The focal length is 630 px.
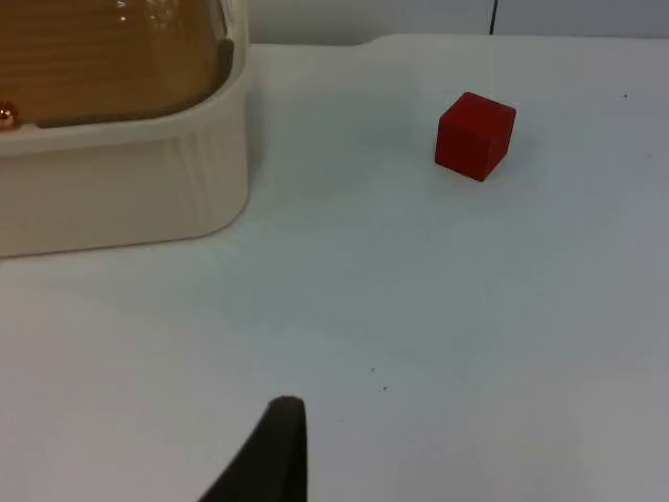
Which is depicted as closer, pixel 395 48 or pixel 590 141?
pixel 590 141

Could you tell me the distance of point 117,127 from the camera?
1.443ft

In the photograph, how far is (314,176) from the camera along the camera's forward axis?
0.588 metres

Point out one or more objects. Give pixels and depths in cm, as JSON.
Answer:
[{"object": "red block", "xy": [476, 135], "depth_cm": 54.5}]

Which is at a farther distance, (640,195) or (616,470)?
(640,195)

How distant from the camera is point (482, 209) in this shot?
0.551 meters

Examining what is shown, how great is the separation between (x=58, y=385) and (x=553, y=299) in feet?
1.209

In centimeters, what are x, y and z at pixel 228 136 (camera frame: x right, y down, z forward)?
(-8.2, -10.4, 50.1)

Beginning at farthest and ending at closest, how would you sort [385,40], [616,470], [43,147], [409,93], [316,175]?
[385,40]
[409,93]
[316,175]
[43,147]
[616,470]

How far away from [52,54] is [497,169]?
0.373 m

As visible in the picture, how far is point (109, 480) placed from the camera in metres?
0.410

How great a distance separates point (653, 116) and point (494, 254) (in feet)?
0.811

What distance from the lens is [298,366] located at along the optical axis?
0.458 m

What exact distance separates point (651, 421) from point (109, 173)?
0.419m

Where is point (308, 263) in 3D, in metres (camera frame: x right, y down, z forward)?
(-0.020, -0.005, 0.521)

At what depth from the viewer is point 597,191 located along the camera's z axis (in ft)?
1.832

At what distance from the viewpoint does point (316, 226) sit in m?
0.547

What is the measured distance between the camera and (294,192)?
0.575m
